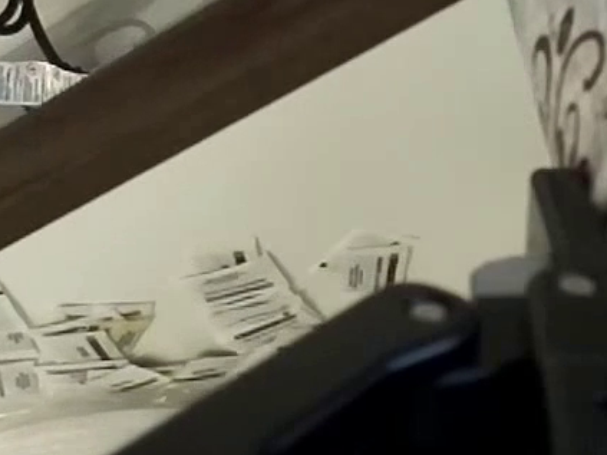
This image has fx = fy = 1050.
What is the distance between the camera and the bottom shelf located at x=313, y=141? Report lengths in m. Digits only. 0.34
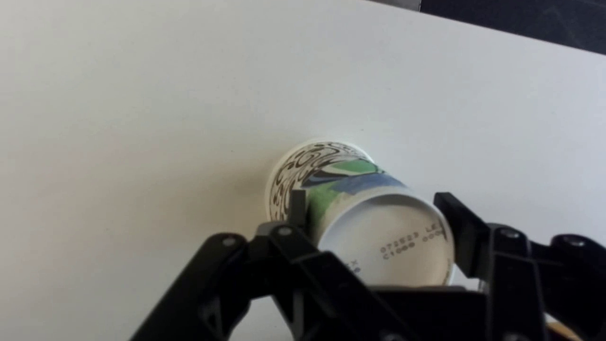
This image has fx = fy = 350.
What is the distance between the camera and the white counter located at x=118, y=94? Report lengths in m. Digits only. 0.23
